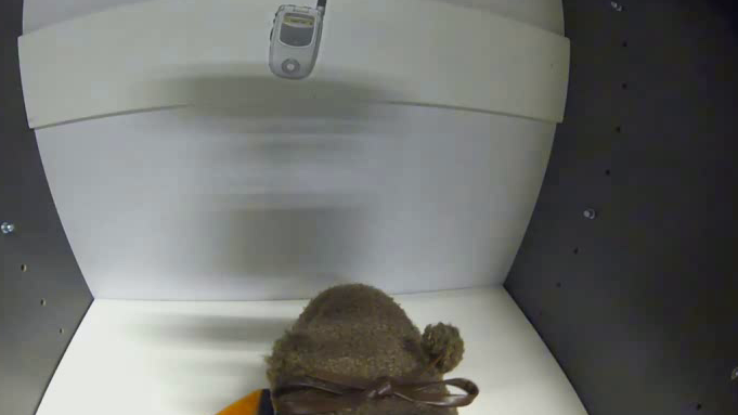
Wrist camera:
the spot at column 228, row 326 range from camera: 20.8 cm
the spot at column 530, row 316 range from camera: 24.1 cm
the spot at column 263, row 264 range from camera: 22.0 cm
the spot at column 382, row 93 range from camera: 18.2 cm
the spot at column 336, row 154 range from camera: 19.3 cm
